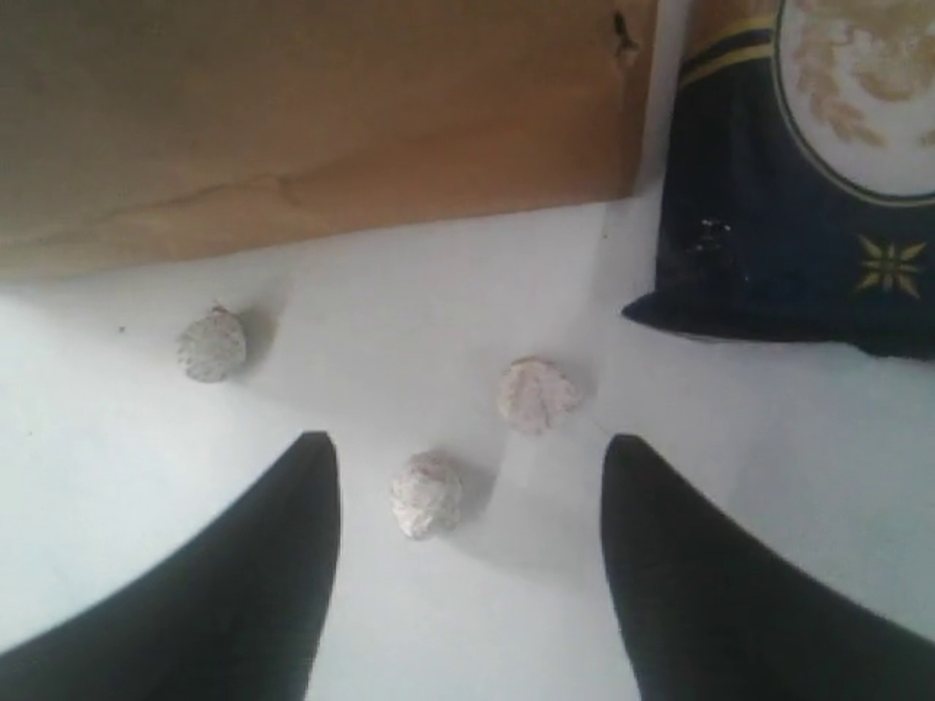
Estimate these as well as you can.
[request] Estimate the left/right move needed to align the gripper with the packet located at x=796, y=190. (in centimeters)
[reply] right 6.8 centimetres
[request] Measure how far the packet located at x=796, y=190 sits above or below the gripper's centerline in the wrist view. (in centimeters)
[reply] up 4.6 centimetres
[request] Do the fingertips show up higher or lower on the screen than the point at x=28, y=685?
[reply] higher
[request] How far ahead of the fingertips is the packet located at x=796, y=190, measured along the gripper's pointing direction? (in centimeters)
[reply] ~5.0 centimetres
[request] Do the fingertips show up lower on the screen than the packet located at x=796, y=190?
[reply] yes
